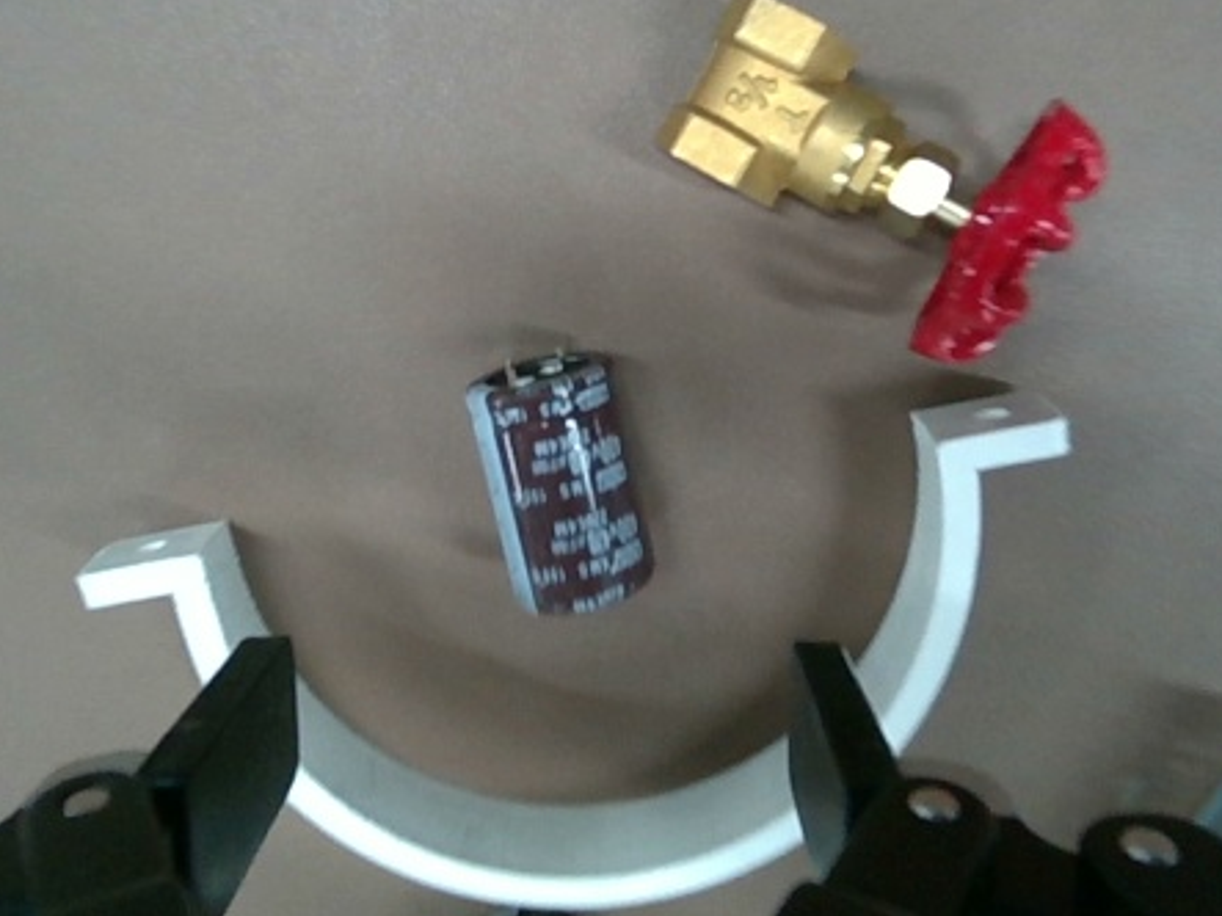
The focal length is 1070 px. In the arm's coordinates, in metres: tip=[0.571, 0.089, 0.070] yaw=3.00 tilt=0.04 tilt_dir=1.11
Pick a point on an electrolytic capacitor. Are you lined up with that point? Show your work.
Electrolytic capacitor: pixel (566, 484)
Where the gripper would land: (557, 604)
Offset right in the picture ≈ 0.003 m
Offset up in the picture ≈ 0.024 m
Picture right, in the arm's axes = (cos(yaw), sin(yaw)) = (cos(3.00), sin(3.00)) = (-0.990, 0.141)
Picture up, in the arm's axes = (-sin(yaw), cos(yaw)) = (-0.141, -0.990)
Move = offset right · picture right + offset up · picture up = 0.003 · (-0.990, 0.141) + 0.024 · (-0.141, -0.990) = (-0.006, -0.023) m
New position = tip + move = (0.571, 0.089) + (-0.006, -0.023) = (0.565, 0.066) m
Length of the move = √((-0.006)² + (-0.023)²) = 0.024 m
Lined up (within 0.02 m)? 0.024 ≥ 0.02, so no
